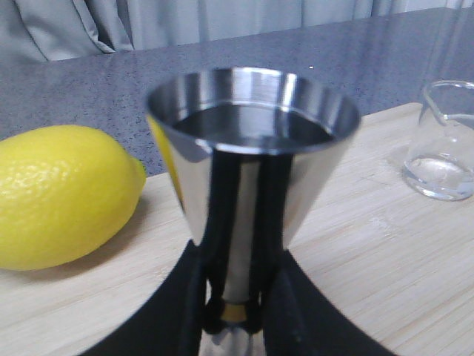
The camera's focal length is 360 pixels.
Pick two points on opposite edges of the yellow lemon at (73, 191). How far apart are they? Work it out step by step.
Real size ≈ 6.4 cm
Edges: (73, 125), (73, 260)
Size in the image = 260 − 125 = 135 px
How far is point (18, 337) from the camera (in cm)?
15.5
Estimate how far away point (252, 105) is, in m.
0.099
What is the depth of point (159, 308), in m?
0.071
